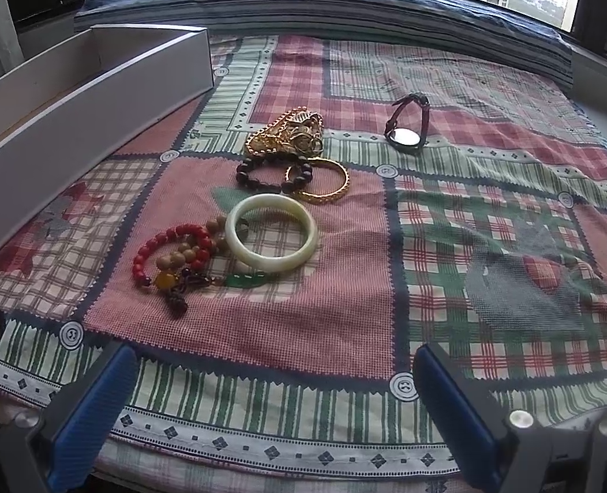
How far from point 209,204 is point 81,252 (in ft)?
0.434

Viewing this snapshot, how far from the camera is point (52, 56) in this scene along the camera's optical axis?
1.422 feet

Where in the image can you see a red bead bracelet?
(163,249)

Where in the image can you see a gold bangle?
(317, 181)

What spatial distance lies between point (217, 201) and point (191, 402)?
19.3 cm

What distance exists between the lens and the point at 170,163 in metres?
0.374

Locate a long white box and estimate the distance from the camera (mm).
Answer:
(59, 149), 313 mm

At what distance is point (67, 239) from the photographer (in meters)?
0.296

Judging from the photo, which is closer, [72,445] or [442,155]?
[72,445]

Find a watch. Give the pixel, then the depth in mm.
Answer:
(407, 125), 429 mm

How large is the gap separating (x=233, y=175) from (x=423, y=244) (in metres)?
0.203

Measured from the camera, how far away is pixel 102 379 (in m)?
0.083

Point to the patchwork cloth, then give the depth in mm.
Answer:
(509, 218), 336 mm

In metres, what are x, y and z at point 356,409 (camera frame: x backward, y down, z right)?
(-0.213, 0.106, 0.036)

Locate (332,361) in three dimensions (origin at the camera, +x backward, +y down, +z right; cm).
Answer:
(-23.6, 7.9, 2.1)

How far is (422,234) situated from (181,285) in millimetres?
212

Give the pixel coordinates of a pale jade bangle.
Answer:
(271, 232)

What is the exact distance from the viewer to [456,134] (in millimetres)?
428

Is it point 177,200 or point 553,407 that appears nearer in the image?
point 553,407

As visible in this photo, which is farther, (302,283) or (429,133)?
(429,133)

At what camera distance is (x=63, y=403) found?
0.226 ft

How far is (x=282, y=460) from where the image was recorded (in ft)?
0.622

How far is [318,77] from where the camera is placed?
1.734ft
